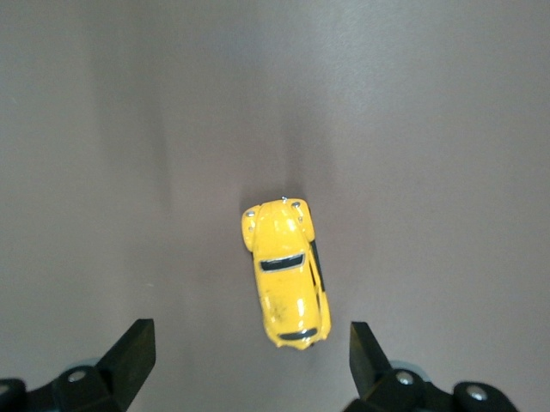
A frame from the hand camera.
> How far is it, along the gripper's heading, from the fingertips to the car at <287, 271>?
0.05 meters.
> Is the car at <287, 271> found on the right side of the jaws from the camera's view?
Yes.
